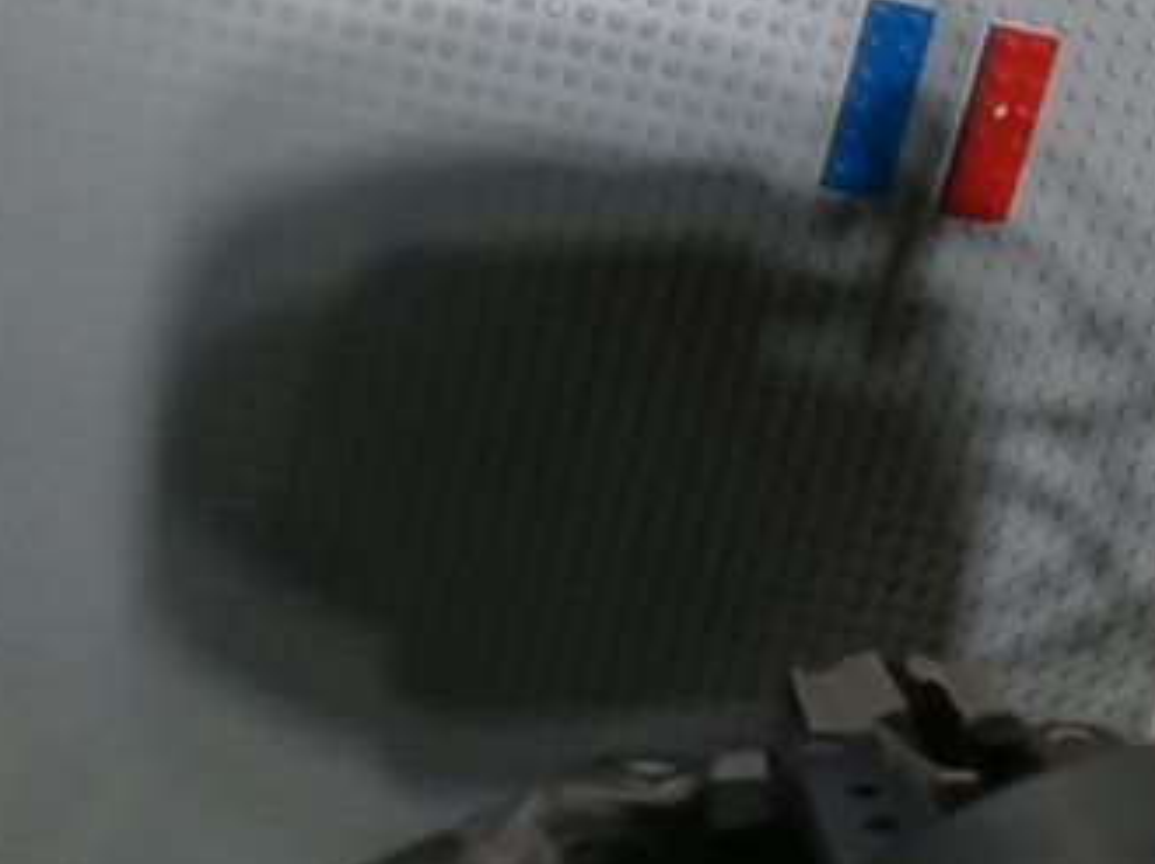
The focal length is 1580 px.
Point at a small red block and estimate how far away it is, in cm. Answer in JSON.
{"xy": [1023, 54], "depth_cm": 39.7}
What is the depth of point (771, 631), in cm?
44.3
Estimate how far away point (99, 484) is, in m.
0.417
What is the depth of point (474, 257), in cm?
40.9
